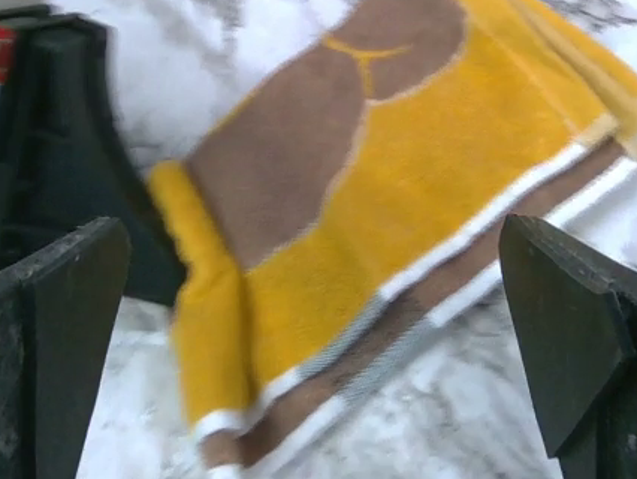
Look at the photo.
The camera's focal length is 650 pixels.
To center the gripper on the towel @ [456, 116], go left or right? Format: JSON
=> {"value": "right"}
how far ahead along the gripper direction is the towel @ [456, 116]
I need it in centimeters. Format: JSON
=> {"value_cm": 9.3}
